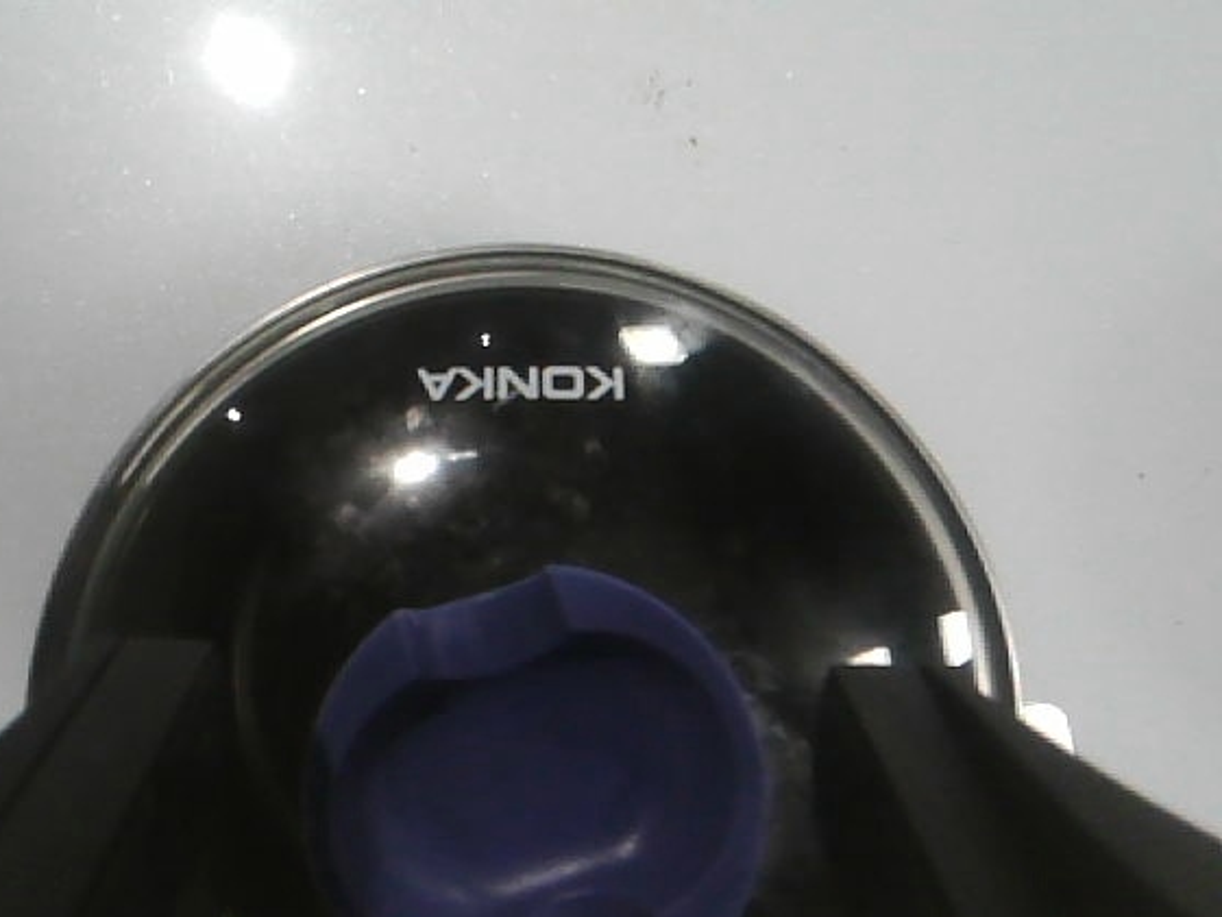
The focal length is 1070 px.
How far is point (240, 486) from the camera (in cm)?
17.9
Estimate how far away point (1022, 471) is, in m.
0.28
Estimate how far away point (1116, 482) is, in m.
0.28
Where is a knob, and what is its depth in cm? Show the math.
Location: (539, 796)
Edges: (320, 870), (760, 727)
Apparent size = √((760 - 320)² + (870 - 727)²) = 463 px
Actual size ≈ 6.0 cm
Depth = focal length × actual size / apparent size = 1070 × 6.0 / 463 = 13.9 cm
